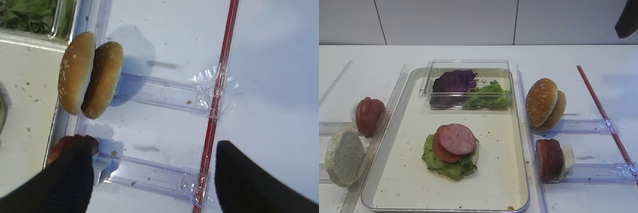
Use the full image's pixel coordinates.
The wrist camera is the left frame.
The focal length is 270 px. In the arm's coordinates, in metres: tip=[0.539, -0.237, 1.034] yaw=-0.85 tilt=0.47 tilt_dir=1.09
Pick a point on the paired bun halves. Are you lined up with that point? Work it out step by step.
Paired bun halves: pixel (90, 79)
Spot straight below the gripper: (184, 124)
Gap right in the image ≈ -0.089 m
Gap up in the image ≈ 0.049 m
Image right, in the arm's axes = (cos(yaw), sin(yaw)) = (cos(-0.85), sin(-0.85)) = (0.660, -0.751)
Image up, in the arm's axes = (-sin(yaw), cos(yaw)) = (0.751, 0.660)
Move = gap right * image right + gap up * image up = -0.089 * (0.660, -0.751) + 0.049 * (0.751, 0.660) = (-0.022, 0.099) m
New position = tip + move = (0.539, -0.237) + (-0.022, 0.099) = (0.517, -0.138) m
Length of the move = sqrt((-0.022)^2 + 0.099^2) = 0.101 m
Lined up (within 0.02 m)? 0.101 >= 0.02, so no
